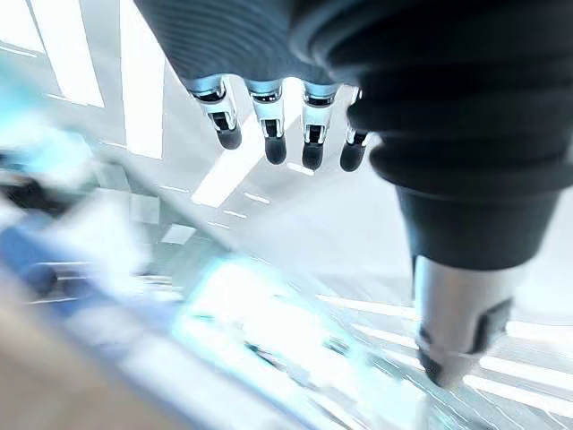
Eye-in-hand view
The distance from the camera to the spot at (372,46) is 4.8 centimeters.
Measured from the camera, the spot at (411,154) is 5.0 centimeters away.
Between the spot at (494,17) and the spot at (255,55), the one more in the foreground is the spot at (494,17).
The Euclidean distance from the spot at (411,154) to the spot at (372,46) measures 1.9 centimeters.
